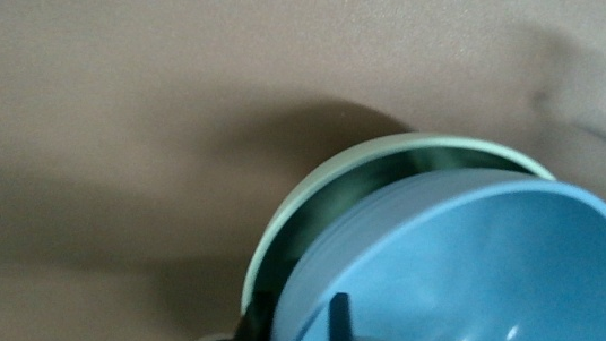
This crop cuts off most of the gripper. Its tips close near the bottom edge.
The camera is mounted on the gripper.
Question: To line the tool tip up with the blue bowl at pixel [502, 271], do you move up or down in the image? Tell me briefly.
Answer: Move up in the image.

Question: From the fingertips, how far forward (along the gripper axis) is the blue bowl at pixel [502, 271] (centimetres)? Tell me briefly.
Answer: Estimated 2.9 cm.

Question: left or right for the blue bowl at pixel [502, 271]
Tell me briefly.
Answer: Should be right.

